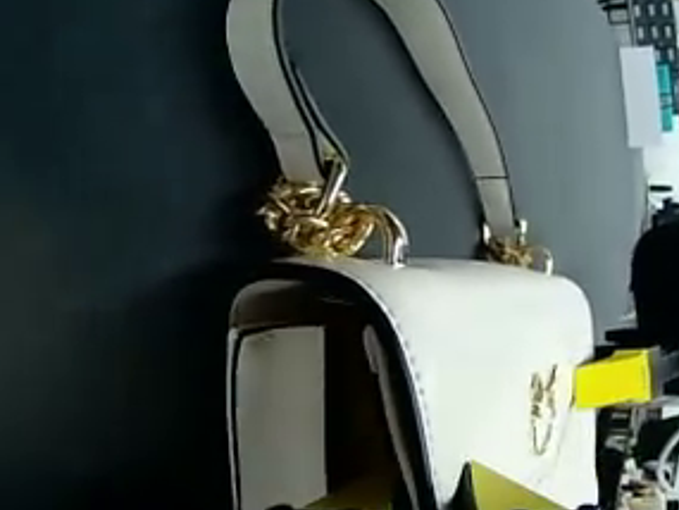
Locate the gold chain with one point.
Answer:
(327, 222)

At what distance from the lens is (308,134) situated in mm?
122

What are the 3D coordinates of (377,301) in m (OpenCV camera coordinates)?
(0.007, 0.009, 0.099)

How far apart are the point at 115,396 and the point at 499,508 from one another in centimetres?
8.2

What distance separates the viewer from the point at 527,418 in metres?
0.150

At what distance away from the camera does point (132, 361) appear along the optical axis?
0.101 meters

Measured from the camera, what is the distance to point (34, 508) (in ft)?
0.252

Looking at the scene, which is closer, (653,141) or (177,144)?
(177,144)

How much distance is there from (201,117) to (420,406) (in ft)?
0.274

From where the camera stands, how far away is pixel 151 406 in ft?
0.341

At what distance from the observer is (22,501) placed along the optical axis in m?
0.075

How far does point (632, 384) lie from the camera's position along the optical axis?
215 mm

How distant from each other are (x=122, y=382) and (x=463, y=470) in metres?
0.080

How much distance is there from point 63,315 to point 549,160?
1.315ft

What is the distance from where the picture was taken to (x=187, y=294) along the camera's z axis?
0.374 feet

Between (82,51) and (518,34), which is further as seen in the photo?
(518,34)

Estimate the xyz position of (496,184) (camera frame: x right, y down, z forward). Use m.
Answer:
(0.078, -0.036, 0.244)
